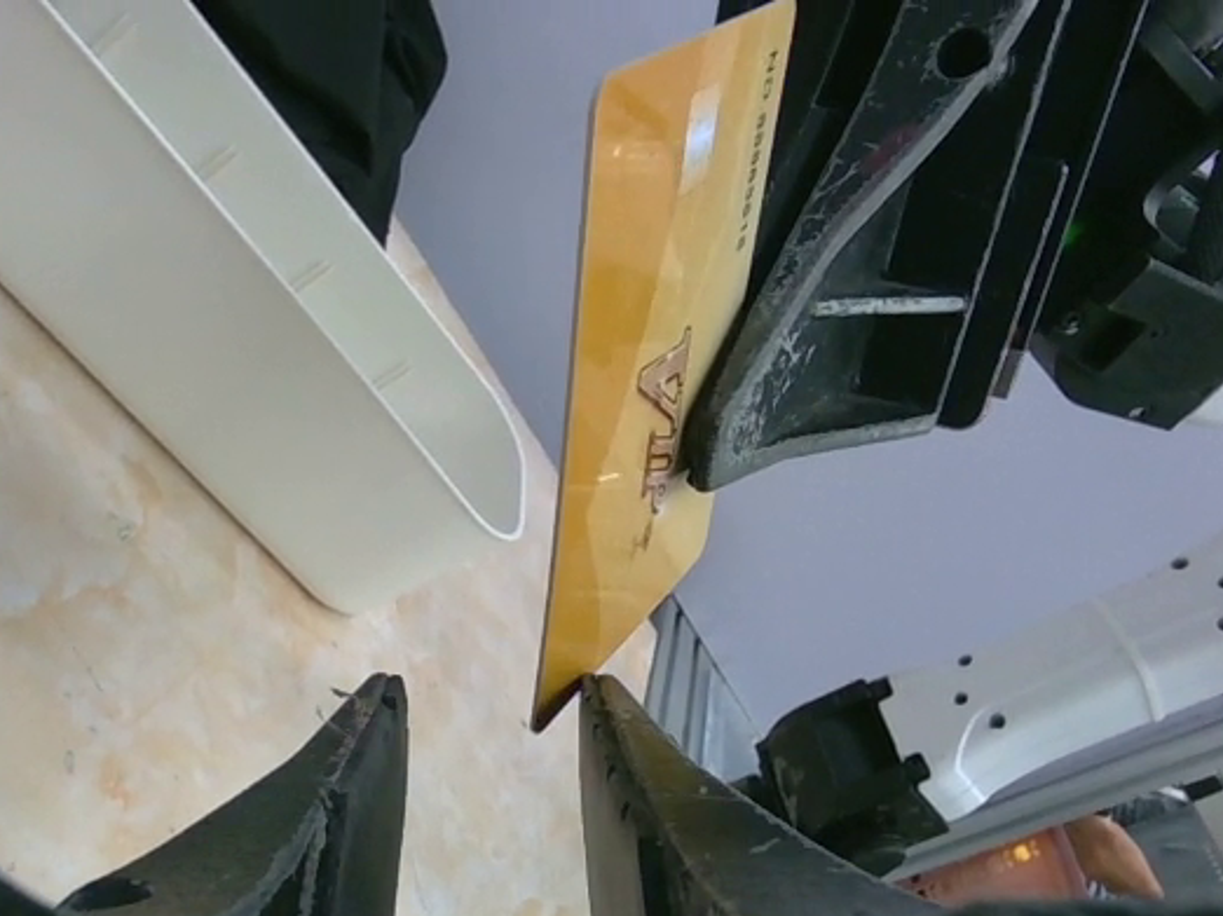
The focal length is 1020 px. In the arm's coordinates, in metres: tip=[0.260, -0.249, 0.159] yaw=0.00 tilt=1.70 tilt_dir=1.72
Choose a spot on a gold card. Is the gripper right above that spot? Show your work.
Gold card: at (650, 354)
Spot straight below the gripper: (487, 693)
Gap right in the picture ≈ -0.029 m (as if seen from straight overhead; perspective puts the point's pixel right of the landing spot)
Gap up in the picture ≈ 0.005 m
Picture right, in the arm's axes = (cos(yaw), sin(yaw)) = (cos(0.00), sin(0.00)) = (1.000, 0.000)
Picture up, in the arm's axes = (-sin(yaw), cos(yaw)) = (0.000, 1.000)
Move = gap right * picture right + gap up * picture up = -0.029 * (1.000, 0.000) + 0.005 * (0.000, 1.000) = (-0.029, 0.005) m
New position = tip + move = (0.260, -0.249) + (-0.029, 0.005) = (0.231, -0.244) m
Length of the move = sqrt((-0.029)^2 + 0.005^2) = 0.029 m
Lined up (within 0.02 m)? 0.029 >= 0.02, so no
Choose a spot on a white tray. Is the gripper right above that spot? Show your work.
White tray: at (181, 284)
Spot straight below the gripper: (487, 693)
Gap right in the picture ≈ -0.044 m
Gap up in the picture ≈ 0.202 m
Picture right, in the arm's axes = (cos(yaw), sin(yaw)) = (cos(0.00), sin(0.00)) = (1.000, 0.000)
Picture up, in the arm's axes = (-sin(yaw), cos(yaw)) = (0.000, 1.000)
Move = gap right * picture right + gap up * picture up = -0.044 * (1.000, 0.000) + 0.202 * (0.000, 1.000) = (-0.044, 0.202) m
New position = tip + move = (0.260, -0.249) + (-0.044, 0.202) = (0.216, -0.047) m
Length of the move = sqrt((-0.044)^2 + 0.202^2) = 0.207 m
Lined up (within 0.02 m)? 0.207 >= 0.02, so no
